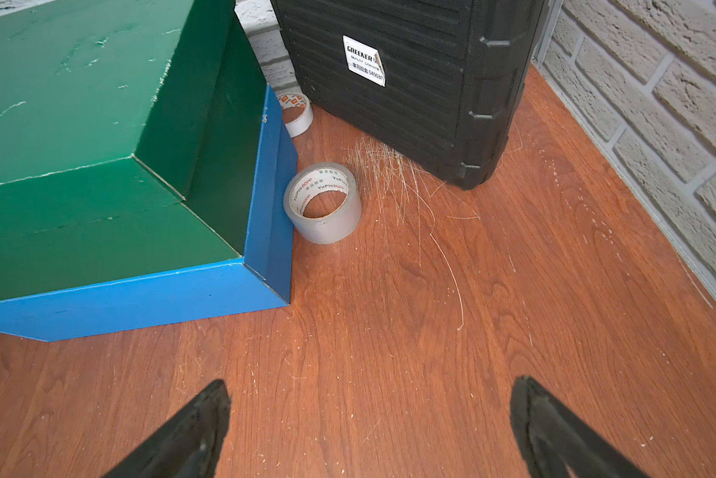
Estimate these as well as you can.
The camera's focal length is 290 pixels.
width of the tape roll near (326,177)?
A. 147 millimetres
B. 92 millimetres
B
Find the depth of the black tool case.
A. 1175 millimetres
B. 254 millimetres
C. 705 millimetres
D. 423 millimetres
B
